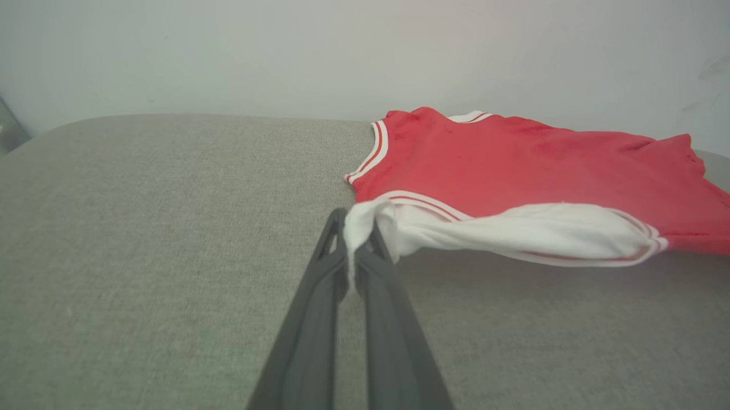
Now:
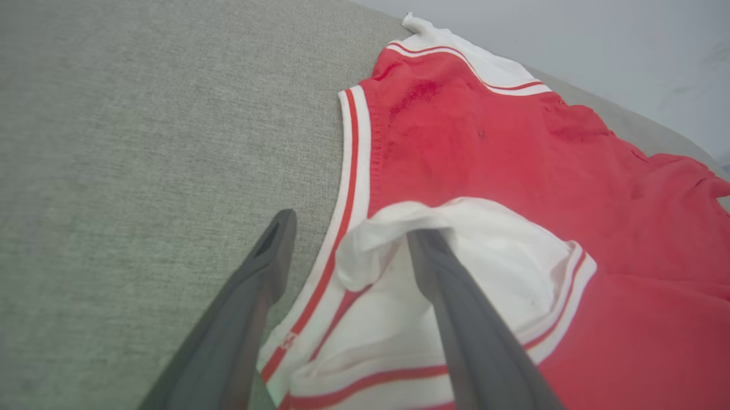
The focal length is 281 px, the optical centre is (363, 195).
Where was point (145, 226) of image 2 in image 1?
[239, 345]
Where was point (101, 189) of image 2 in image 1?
[206, 321]
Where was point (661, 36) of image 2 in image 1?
[645, 70]
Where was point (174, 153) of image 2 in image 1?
[251, 283]
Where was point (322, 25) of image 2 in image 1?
[340, 152]
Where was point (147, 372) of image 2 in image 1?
out of view
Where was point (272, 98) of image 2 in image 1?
[313, 223]
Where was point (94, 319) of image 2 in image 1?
out of view
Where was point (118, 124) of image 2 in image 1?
[211, 269]
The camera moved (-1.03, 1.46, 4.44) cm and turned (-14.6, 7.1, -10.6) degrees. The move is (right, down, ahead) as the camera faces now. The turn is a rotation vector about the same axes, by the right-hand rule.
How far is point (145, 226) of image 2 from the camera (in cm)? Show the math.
In image 1: (239, 345)
Lens distortion: small
Corrected for the turn = (239, 345) rotated by (14.6, -7.1, 10.6) degrees = (189, 243)
Parallax in x = 189 − 145 = 44 px
Pixels from centre = 189 − 363 = -174 px
Depth = (focal length × move right − pixels from centre × move ahead) ÷ parallax = (281 × (-1.03) − (-174) × 4.44) ÷ 44 = (-289.43 − (-772.56)) ÷ 44 = 483.13 ÷ 44 = 11.0 cm
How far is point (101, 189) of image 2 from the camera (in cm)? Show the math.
In image 1: (206, 321)
Lens distortion: too large to triangulate
Depth ≈ 10.7 cm
